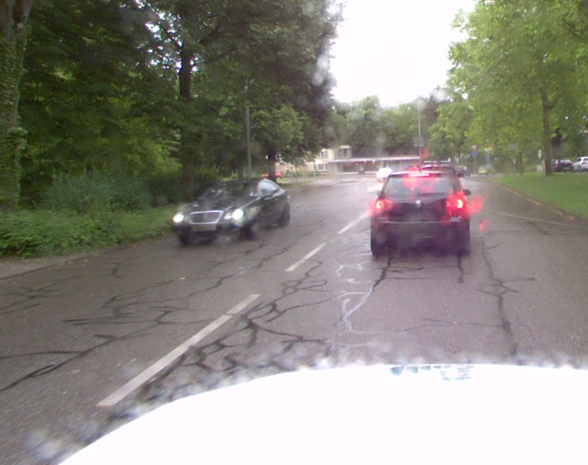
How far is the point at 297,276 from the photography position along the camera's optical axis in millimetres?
7818

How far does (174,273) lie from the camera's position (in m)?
9.06

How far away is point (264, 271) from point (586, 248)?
5.51 metres

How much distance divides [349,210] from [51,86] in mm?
11346

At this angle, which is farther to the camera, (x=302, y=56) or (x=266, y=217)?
(x=302, y=56)

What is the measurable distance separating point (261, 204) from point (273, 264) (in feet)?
14.5

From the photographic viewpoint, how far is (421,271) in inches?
313

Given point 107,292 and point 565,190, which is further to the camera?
point 565,190

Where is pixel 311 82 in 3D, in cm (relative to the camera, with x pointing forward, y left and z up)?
(1971, -72, 551)

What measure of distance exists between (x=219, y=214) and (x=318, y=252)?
3908 millimetres

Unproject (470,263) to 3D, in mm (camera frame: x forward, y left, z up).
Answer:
(7946, -2730, -502)

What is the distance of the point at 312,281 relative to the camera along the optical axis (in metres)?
7.51

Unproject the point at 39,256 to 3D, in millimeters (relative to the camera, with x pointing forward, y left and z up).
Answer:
(12522, 4918, -379)

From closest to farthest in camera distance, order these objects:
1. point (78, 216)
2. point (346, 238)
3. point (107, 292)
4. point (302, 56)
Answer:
point (107, 292) → point (346, 238) → point (78, 216) → point (302, 56)

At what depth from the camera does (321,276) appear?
7.68 metres

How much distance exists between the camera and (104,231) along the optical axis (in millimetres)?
13247

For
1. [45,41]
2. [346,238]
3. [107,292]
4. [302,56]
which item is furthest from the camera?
[302,56]

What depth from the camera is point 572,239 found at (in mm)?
9762

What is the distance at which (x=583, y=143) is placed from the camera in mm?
59150

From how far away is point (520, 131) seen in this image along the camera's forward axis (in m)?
42.4

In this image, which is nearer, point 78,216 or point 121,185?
point 78,216

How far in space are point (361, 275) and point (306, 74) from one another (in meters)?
11.3

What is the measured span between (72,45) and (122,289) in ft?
36.8
